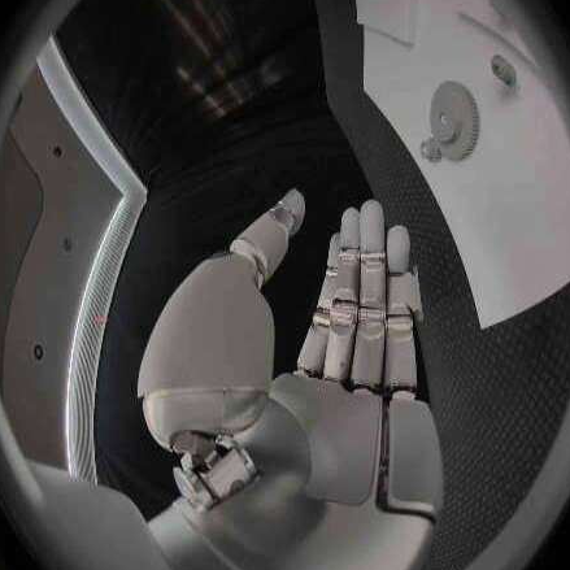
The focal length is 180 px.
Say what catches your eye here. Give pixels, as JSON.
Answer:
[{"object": "gear", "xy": [455, 118]}]

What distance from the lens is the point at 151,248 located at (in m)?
1.29

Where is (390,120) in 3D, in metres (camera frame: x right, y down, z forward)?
(0.171, -0.213, 0.206)

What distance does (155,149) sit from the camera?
4.122 ft

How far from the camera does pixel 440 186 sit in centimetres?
14.4

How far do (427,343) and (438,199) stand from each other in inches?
7.18

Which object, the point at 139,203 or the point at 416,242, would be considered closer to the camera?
the point at 416,242

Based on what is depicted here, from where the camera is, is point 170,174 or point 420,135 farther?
point 170,174

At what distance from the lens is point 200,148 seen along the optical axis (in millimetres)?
1399

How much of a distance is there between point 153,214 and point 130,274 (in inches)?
20.58

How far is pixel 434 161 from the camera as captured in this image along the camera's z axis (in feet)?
0.46

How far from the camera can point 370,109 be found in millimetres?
257

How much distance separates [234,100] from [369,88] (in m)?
1.38

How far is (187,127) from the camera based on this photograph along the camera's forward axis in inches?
47.20

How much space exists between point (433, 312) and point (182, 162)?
2113 mm

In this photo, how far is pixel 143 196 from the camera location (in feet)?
4.62

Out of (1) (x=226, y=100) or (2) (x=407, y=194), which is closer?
(2) (x=407, y=194)

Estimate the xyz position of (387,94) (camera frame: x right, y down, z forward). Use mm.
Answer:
(161, -238, 183)
